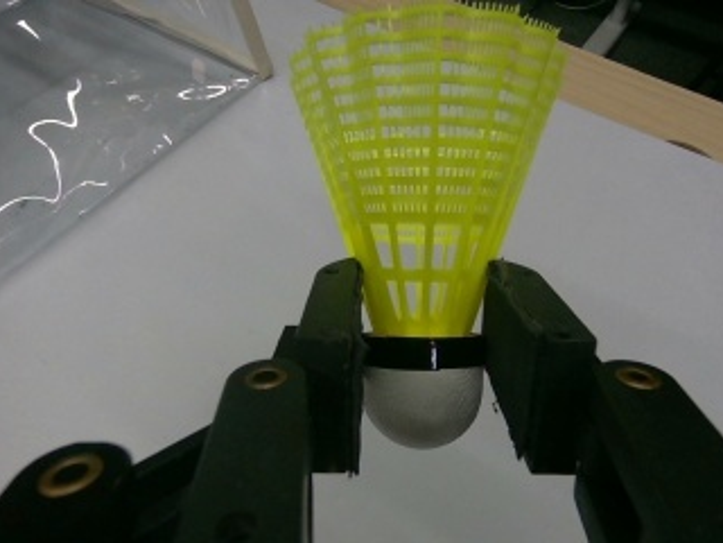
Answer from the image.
Do you think point 206,367 or point 446,173 is closer to the camera? Reply in plain English. Of point 206,367 and point 446,173, the shallower in depth is point 446,173.
Can you tell how far point 281,245 is from the camera? Reply in plain English. The estimated depth of point 281,245 from the camera is 25.5 cm.
Depth to point 674,286, please. Reply in plain English. The distance between the camera and point 674,286 comes out to 24.1 cm.
Give the 3D distance separating point 206,367 and point 376,270. Reply in plain English. The actual distance between point 206,367 and point 376,270 is close to 15.2 cm.
From where this photo was taken, how far away is point 565,367? Reply in plain English. The photo places point 565,367 at a depth of 7.0 cm.
Depth to point 507,315, please. Reply in plain English. By my estimate, point 507,315 is 8.3 cm from the camera.
Quick one: depth of point 376,270? Reply in plain English. By my estimate, point 376,270 is 9.4 cm from the camera.
